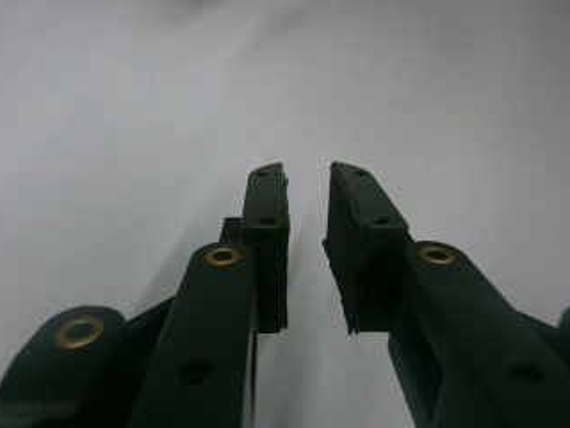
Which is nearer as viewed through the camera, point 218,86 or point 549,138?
point 218,86

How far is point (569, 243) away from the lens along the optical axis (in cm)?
16.3

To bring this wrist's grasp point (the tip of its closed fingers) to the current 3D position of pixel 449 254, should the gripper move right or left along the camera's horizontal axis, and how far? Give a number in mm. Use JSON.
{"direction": "right", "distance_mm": 28}

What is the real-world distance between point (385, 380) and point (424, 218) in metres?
0.06

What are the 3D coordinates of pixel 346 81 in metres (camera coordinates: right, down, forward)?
(0.028, -0.061, 0.177)

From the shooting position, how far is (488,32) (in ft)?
0.73

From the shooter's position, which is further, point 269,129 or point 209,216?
point 269,129

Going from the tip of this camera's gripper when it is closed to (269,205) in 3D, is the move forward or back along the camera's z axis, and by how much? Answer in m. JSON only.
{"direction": "back", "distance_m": 0.023}

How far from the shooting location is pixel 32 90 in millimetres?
137

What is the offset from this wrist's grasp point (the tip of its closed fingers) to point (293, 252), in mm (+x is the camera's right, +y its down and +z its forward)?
(-1, 18, 25)

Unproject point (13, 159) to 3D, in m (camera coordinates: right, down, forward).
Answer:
(-0.088, -0.018, 0.124)

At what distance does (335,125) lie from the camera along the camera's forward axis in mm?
163

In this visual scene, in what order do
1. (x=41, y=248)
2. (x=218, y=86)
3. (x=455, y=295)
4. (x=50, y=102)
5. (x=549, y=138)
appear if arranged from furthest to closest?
(x=549, y=138)
(x=218, y=86)
(x=50, y=102)
(x=41, y=248)
(x=455, y=295)

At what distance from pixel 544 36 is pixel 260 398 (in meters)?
0.26

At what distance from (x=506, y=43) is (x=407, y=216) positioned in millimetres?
145

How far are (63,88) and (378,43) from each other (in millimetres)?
146

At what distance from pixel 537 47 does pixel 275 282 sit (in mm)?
238

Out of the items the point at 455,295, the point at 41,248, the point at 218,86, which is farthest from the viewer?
the point at 218,86

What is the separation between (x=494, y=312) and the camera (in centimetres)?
5.9

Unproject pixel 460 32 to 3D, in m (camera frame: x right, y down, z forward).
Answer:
(0.098, -0.101, 0.216)

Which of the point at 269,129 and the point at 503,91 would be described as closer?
the point at 269,129

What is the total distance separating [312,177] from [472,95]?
0.10 metres

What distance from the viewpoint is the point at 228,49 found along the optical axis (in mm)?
169

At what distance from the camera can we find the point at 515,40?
225 mm

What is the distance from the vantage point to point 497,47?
0.714 feet

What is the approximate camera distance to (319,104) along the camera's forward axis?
0.17m

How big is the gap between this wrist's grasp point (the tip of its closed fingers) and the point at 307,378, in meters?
0.05
